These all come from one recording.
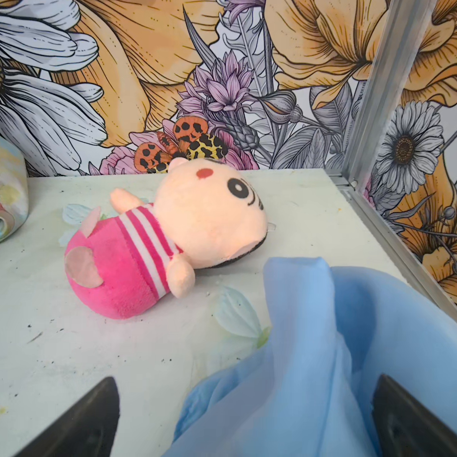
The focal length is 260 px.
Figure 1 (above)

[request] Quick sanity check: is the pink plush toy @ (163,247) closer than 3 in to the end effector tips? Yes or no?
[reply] No.
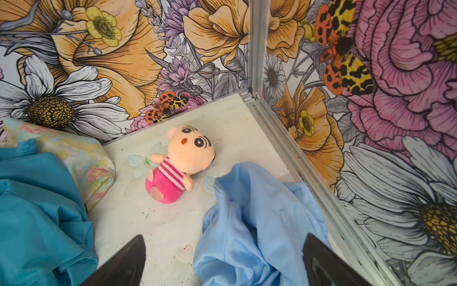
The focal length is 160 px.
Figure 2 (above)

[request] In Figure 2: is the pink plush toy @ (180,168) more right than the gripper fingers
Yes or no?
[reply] No.
